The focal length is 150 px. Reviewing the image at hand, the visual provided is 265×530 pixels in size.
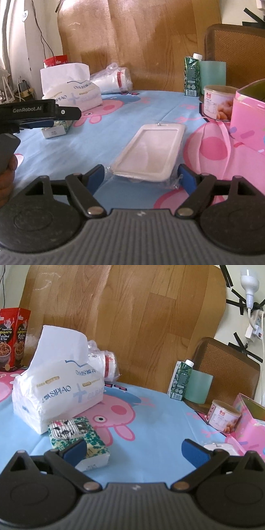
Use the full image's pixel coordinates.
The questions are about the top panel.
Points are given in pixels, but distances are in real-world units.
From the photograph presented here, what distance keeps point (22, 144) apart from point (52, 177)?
16.2cm

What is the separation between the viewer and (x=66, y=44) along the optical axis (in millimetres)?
641

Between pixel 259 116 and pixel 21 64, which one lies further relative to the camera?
pixel 21 64

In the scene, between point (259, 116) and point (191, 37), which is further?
point (191, 37)

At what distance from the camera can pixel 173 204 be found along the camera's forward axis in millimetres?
123

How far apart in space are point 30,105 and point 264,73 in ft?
1.80

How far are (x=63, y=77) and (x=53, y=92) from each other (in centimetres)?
4.6

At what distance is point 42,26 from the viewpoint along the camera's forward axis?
617 mm

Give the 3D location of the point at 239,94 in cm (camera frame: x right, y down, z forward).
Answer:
(14.3, -5.2, 16.4)

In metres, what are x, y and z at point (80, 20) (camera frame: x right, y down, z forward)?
(-0.250, -0.517, 0.533)

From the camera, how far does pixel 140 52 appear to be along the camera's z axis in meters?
0.50

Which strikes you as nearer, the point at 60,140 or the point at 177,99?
the point at 60,140

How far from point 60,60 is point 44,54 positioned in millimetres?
305

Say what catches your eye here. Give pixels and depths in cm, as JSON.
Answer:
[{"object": "white card holder", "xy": [152, 150], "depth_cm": 16.1}, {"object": "can", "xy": [217, 104], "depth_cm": 23.8}]

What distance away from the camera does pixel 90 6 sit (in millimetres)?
478

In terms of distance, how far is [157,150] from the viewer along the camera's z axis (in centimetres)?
16.0

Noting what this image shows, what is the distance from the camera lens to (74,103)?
1.150 feet

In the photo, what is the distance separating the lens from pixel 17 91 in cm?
67.4
